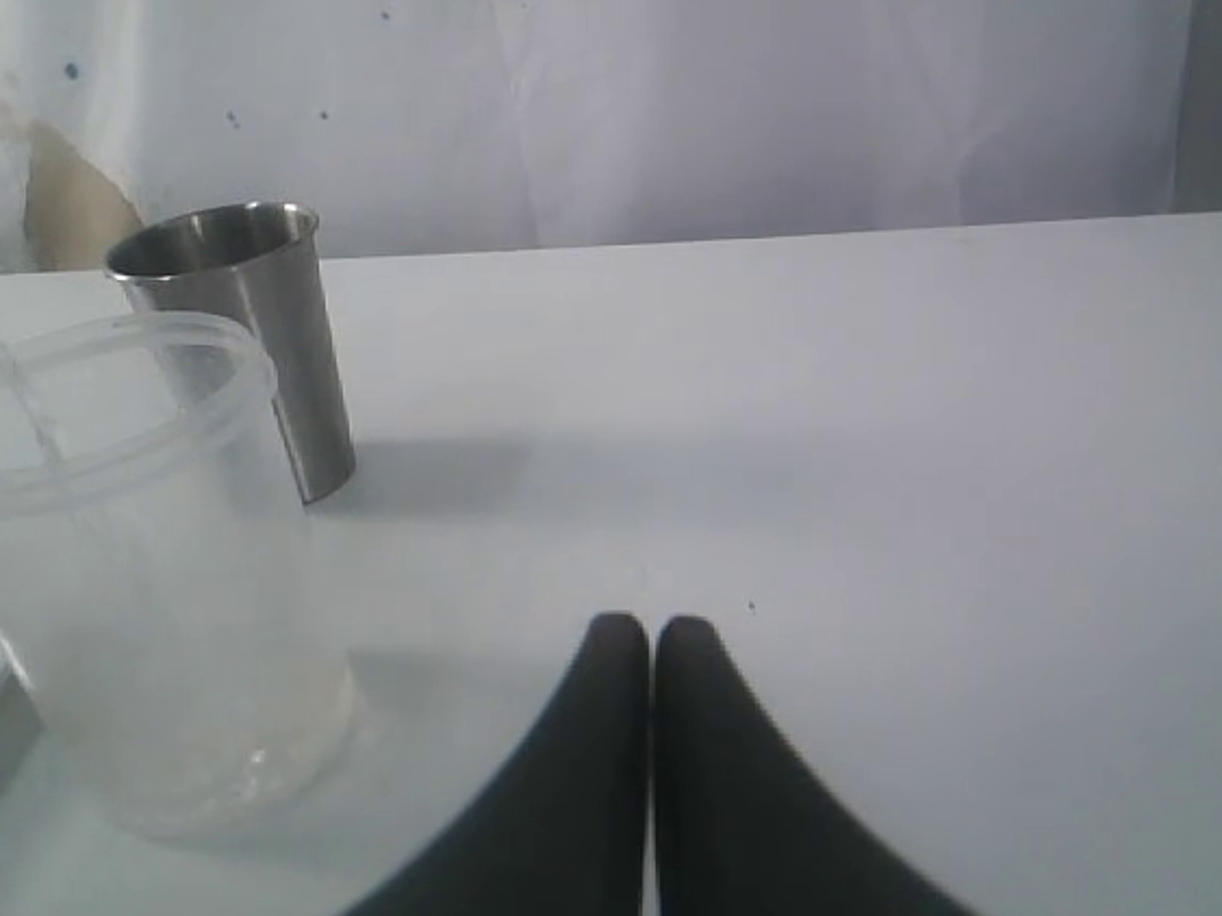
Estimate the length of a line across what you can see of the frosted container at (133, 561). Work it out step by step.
Physical span ≈ 14.6 cm
Edges: (77, 329), (202, 826)
Span in pixels = sqrt((202 - 77)^2 + (826 - 329)^2) = 512 px
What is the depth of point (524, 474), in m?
0.483
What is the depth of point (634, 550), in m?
0.421
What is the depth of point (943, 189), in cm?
72.3
